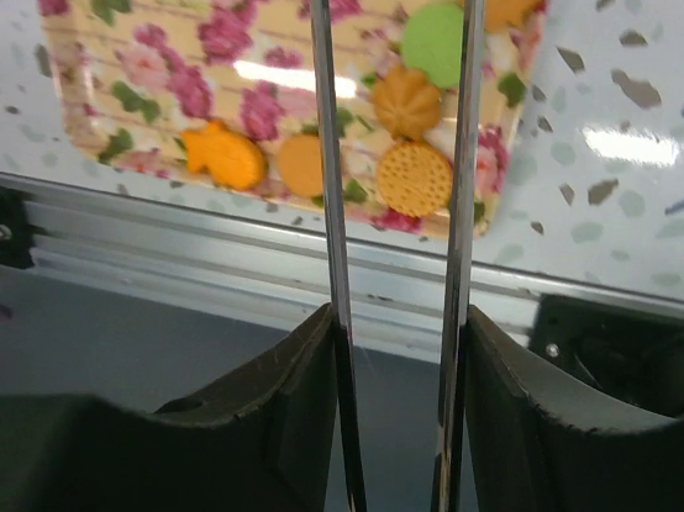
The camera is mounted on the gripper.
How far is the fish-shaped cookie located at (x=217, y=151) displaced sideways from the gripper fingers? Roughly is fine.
Left 12 centimetres.
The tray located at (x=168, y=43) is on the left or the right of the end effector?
Left.
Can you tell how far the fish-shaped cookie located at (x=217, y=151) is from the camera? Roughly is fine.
31 centimetres.
